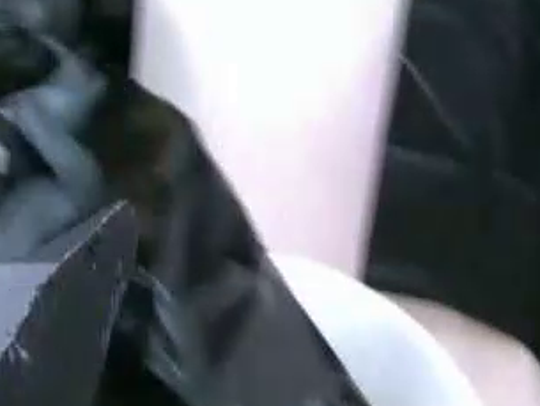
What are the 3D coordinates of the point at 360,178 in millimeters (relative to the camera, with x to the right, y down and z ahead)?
(95, -20, 598)

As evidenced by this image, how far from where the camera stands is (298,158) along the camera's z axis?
65.7 centimetres

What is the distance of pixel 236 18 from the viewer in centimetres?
70.2

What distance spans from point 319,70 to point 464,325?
25.1cm

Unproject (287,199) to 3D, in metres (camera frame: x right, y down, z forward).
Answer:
(0.022, -0.003, 0.675)

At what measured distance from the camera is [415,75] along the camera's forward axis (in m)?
0.475

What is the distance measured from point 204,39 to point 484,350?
445 mm

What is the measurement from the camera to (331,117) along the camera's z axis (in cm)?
61.7

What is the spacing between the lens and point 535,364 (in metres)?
0.483

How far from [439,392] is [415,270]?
16.0 centimetres

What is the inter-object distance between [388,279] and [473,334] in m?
0.088

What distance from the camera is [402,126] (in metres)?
0.492

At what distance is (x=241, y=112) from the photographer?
0.713 meters

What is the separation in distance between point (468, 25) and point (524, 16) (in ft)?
0.143

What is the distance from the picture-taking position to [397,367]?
397 millimetres

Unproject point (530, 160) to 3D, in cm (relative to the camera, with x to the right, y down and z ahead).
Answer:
(20.5, -2.5, 43.7)

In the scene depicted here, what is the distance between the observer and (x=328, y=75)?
2.010 feet
